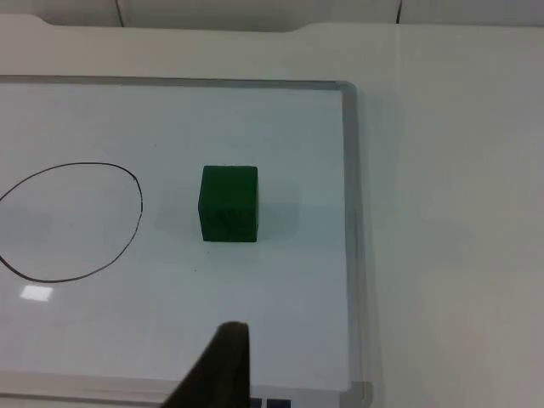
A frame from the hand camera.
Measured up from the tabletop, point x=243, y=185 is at 54 mm.
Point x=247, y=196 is 54 mm above the tabletop.
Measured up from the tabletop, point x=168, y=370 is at 0 mm.
